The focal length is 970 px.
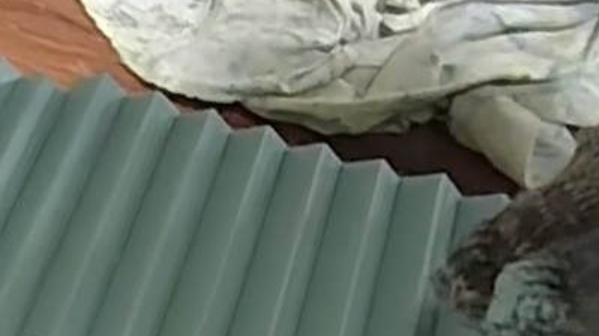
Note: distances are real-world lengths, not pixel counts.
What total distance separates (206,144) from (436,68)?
151 mm

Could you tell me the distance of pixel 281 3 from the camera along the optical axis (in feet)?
1.338

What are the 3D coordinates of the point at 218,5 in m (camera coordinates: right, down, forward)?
(-0.035, -0.070, 0.413)

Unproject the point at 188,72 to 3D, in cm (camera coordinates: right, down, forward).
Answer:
(-4.5, -3.9, 39.1)

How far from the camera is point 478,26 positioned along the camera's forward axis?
1.276 feet

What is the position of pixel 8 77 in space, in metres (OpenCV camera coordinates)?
(-0.079, -0.025, 0.257)

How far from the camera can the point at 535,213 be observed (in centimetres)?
17.8

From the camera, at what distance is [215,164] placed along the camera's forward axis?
248mm

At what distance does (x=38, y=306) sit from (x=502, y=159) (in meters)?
0.215

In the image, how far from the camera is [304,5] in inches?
15.83

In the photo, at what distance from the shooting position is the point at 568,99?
40.0 cm

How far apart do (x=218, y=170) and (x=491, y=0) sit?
18.9 cm

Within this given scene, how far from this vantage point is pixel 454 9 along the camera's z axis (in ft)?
1.280

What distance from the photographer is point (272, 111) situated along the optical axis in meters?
0.384

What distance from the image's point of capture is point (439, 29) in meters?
0.385
